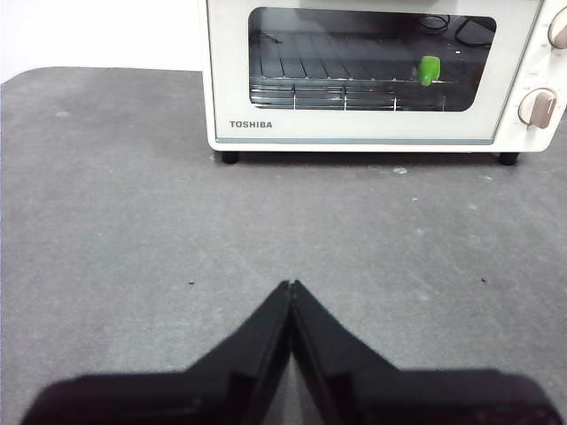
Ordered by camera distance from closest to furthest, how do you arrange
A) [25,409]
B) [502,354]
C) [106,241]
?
[25,409] → [502,354] → [106,241]

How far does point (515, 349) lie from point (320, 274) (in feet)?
0.445

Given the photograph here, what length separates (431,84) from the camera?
0.393 m

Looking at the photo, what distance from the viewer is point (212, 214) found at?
1.185 feet

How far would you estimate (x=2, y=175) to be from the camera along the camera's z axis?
401 mm

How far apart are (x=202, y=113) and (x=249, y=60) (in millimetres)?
209

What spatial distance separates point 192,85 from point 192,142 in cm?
20.8

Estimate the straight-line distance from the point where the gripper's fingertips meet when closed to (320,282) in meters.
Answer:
0.178

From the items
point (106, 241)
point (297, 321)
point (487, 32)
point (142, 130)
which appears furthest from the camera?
point (142, 130)

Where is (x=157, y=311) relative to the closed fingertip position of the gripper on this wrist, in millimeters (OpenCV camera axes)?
(-90, 36, 147)

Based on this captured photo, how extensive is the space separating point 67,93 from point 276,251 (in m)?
0.463

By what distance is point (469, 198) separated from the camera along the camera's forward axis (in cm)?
40.3

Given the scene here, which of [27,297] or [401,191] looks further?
[401,191]

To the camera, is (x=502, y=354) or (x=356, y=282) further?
(x=356, y=282)

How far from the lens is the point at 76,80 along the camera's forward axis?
2.114ft

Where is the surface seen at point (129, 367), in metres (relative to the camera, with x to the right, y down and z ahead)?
(-0.093, 0.090, 0.236)

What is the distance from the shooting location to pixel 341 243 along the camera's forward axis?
1.106ft

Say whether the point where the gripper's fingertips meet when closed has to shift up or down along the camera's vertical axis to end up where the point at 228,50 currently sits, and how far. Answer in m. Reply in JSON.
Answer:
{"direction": "up", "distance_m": 0.171}

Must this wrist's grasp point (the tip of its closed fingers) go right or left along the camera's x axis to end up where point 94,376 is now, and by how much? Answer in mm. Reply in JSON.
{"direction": "left", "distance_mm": 29}

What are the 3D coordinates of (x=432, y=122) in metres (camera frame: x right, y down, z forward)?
(0.146, -0.093, 0.414)

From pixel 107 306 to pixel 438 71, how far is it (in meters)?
0.349

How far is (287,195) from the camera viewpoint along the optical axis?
0.393 m

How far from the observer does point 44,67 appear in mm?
689

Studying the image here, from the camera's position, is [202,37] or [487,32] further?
[487,32]

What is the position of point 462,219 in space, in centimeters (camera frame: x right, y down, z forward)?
(15.9, 0.5, 37.3)

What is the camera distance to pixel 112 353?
243mm

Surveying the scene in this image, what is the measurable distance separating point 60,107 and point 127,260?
356 mm
